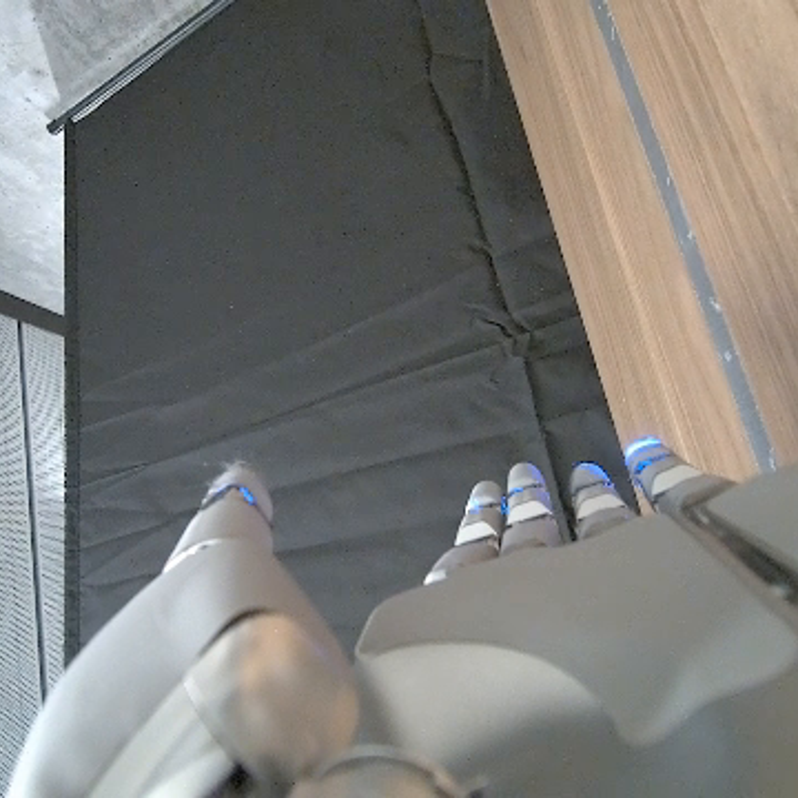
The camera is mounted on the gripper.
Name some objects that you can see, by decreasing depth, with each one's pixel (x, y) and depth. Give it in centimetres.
black fabric backdrop: [313, 244], 75.0 cm
brown wooden panel: [655, 355], 32.9 cm

